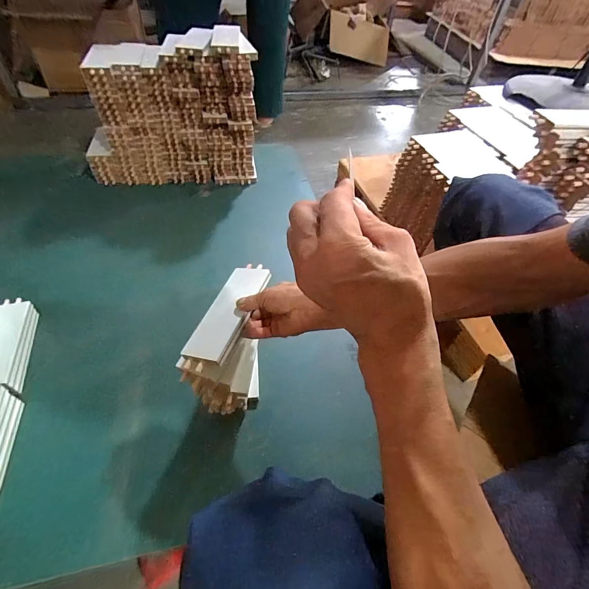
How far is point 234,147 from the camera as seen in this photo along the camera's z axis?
3.304ft

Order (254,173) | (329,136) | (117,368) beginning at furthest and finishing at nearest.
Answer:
(329,136), (254,173), (117,368)

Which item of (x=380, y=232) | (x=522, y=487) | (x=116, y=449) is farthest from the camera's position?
(x=116, y=449)

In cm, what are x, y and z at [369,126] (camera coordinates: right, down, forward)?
(38.1, -85.7, 174.8)

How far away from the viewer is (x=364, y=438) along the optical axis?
22.97 inches

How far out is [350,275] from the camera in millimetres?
207

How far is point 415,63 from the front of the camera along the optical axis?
231.5 centimetres

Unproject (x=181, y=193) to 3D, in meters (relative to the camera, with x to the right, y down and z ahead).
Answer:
(-0.337, -0.300, 1.020)

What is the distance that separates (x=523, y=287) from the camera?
1.063ft

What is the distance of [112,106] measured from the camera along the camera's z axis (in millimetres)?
870

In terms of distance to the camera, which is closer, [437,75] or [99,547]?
[99,547]

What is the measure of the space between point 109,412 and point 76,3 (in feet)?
6.526

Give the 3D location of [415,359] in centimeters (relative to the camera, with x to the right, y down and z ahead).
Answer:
(7.4, 4.0, 20.9)

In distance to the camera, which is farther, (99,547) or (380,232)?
(99,547)

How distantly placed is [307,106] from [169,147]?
3.319 feet

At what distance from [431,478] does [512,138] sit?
1259 millimetres

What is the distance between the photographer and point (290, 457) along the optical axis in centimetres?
56.3

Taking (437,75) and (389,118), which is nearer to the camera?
(389,118)

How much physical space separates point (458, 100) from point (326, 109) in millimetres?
796

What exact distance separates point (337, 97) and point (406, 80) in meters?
0.664

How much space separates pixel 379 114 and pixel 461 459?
199.2cm

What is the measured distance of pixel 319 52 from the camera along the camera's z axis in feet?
6.765

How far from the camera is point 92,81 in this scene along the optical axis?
0.814 metres
